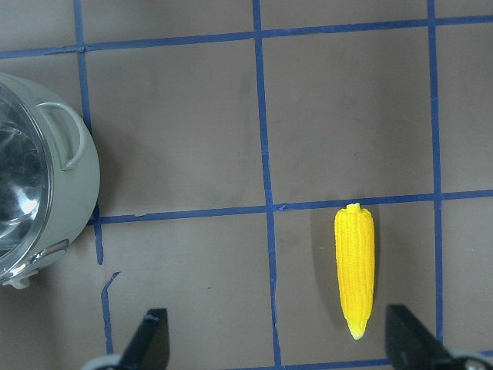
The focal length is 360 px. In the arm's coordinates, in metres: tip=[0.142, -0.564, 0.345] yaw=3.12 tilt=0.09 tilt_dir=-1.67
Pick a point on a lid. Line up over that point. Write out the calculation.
Lid: pixel (25, 173)
Spot straight below the gripper: (257, 222)
Error right in the image ≈ -0.299 m
Error up in the image ≈ 0.074 m
Image right, in the arm's axes = (cos(yaw), sin(yaw)) = (cos(3.12), sin(3.12)) = (-1.000, 0.022)
Image up, in the arm's axes = (-sin(yaw), cos(yaw)) = (-0.022, -1.000)
Move = error right · image right + error up · image up = -0.299 · (-1.000, 0.022) + 0.074 · (-0.022, -1.000) = (0.297, -0.081) m
Goal = tip + move = (0.142, -0.564) + (0.297, -0.081) = (0.439, -0.645) m
Length of the move = √(0.297² + (-0.081)²) = 0.308 m
Lined up before the move (within 0.02 m)? 0.308 ≥ 0.02, so no
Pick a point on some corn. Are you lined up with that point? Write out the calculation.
Corn: pixel (353, 225)
Spot straight below the gripper: (257, 222)
Error right in the image ≈ 0.122 m
Error up in the image ≈ -0.001 m
Image right, in the arm's axes = (cos(yaw), sin(yaw)) = (cos(3.12), sin(3.12)) = (-1.000, 0.022)
Image up, in the arm's axes = (-sin(yaw), cos(yaw)) = (-0.022, -1.000)
Move = error right · image right + error up · image up = 0.122 · (-1.000, 0.022) + (-0.001) · (-0.022, -1.000) = (-0.122, 0.004) m
Goal = tip + move = (0.142, -0.564) + (-0.122, 0.004) = (0.020, -0.560) m
Length of the move = √((-0.122)² + 0.004²) = 0.122 m
Lined up (within 0.02 m)? 0.122 ≥ 0.02, so no
